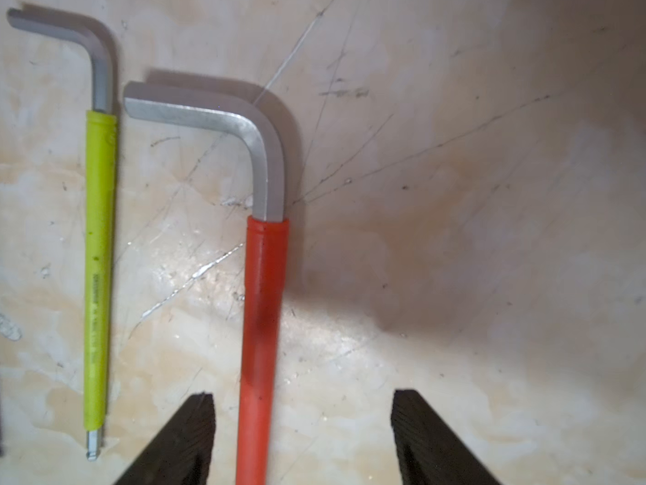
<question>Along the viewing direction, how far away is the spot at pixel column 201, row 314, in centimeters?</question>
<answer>roughly 11.7 centimeters</answer>
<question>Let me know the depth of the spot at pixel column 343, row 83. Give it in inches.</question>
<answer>roughly 3.8 inches</answer>
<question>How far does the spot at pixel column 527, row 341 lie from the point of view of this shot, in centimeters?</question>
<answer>roughly 12.2 centimeters</answer>
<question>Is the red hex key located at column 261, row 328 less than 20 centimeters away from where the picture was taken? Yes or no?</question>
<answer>yes</answer>
